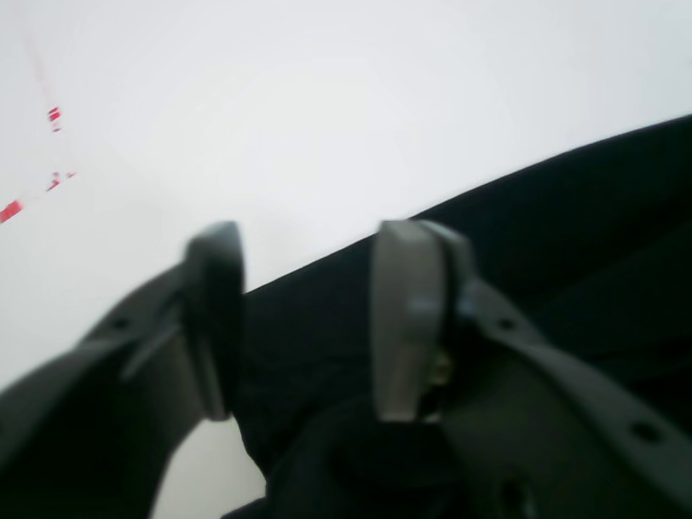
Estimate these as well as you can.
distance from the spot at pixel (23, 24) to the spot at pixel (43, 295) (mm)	164
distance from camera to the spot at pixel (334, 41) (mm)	207
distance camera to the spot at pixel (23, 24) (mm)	273
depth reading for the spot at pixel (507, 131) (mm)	185
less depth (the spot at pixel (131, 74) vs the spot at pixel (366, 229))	spot at pixel (366, 229)
